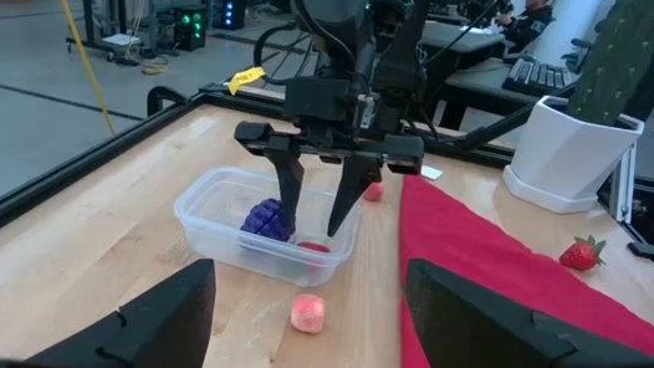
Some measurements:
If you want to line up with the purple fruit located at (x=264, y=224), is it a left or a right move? left
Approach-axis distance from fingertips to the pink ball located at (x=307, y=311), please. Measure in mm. ~182 mm
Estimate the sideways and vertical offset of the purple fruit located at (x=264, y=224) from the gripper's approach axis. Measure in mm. left by 24 mm, then down by 93 mm
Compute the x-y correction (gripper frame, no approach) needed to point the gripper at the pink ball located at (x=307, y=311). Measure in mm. right by 14 mm, then down by 132 mm
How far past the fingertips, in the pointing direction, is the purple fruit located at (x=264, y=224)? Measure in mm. ~272 mm
